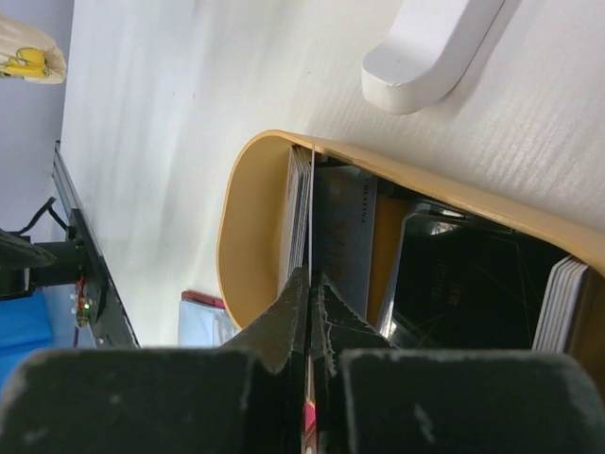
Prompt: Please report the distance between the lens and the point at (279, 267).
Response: 22.1 centimeters

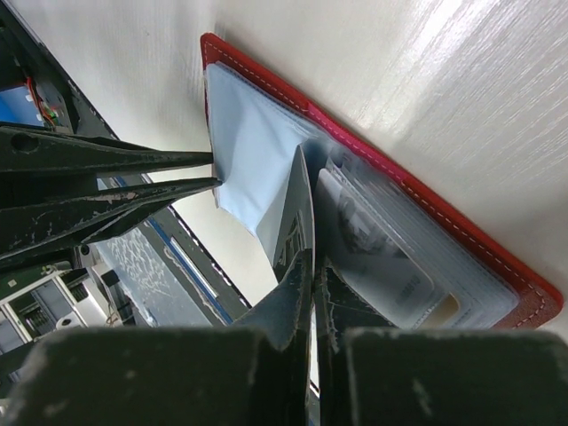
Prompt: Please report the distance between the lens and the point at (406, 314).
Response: 12.3 centimeters

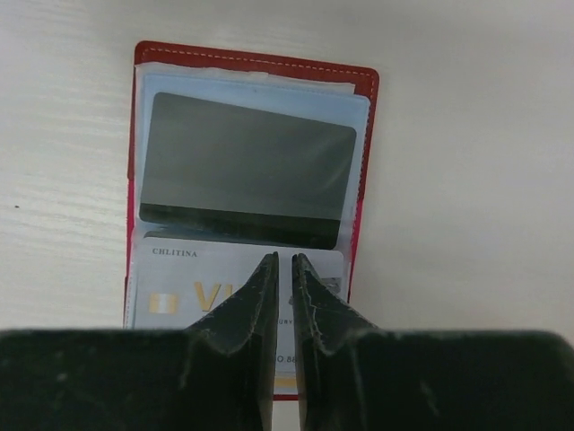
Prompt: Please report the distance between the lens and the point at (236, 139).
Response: 16.2 centimeters

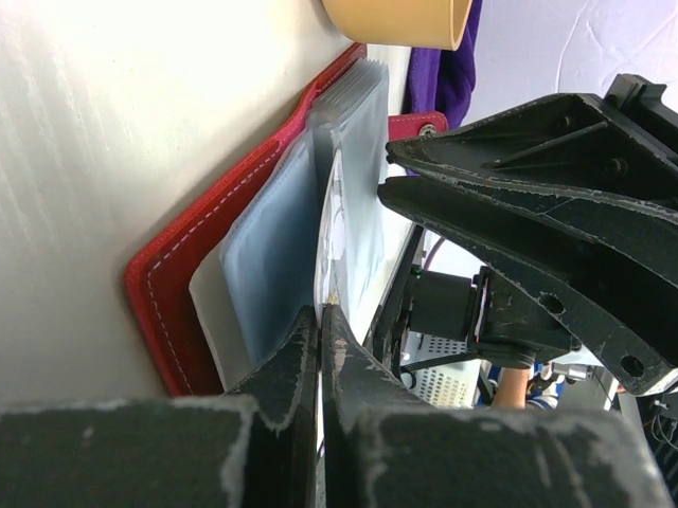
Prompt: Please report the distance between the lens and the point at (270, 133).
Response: 13.4 centimeters

